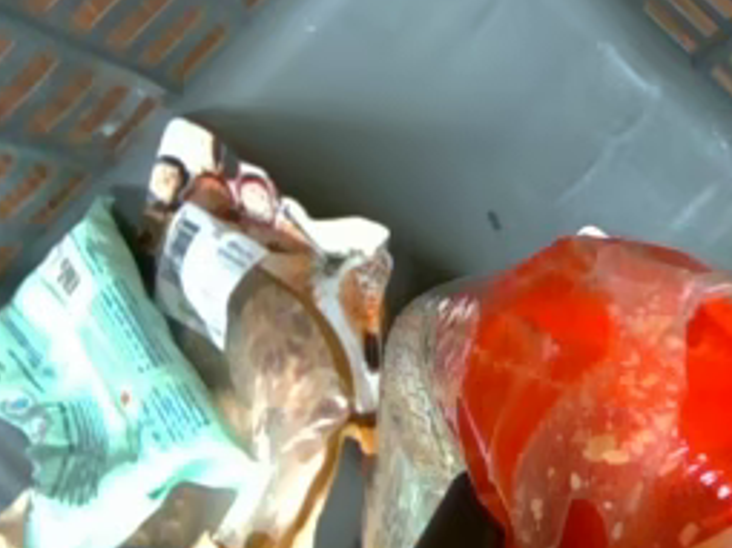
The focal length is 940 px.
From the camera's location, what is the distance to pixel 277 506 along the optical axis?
0.999ft

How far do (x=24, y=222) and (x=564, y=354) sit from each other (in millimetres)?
302

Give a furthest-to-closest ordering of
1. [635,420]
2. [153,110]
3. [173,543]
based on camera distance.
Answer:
1. [153,110]
2. [173,543]
3. [635,420]

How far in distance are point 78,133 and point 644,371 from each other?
28.2 centimetres

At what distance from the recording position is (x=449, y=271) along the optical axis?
36.2cm

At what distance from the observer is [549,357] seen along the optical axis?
0.291ft

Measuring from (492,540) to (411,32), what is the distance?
0.987 feet

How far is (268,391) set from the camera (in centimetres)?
30.2

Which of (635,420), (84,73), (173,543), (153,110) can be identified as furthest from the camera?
(153,110)

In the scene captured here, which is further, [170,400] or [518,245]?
[518,245]

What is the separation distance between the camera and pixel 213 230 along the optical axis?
1.070 feet

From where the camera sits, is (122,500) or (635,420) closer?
(635,420)

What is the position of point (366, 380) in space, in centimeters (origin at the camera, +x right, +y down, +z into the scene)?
(0.1, 3.3, 30.0)

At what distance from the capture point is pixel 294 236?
323 mm

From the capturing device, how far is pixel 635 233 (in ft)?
1.147

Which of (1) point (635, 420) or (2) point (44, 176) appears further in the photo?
(2) point (44, 176)

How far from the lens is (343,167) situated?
36.6 centimetres

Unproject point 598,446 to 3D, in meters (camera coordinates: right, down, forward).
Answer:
(0.020, 0.015, 0.080)

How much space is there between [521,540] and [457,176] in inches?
11.24

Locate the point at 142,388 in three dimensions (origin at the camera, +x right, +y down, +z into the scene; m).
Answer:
(-0.067, 0.035, 0.314)

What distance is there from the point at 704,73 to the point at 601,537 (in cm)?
28.6

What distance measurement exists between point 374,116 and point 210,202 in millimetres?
70

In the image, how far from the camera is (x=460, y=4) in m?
0.353
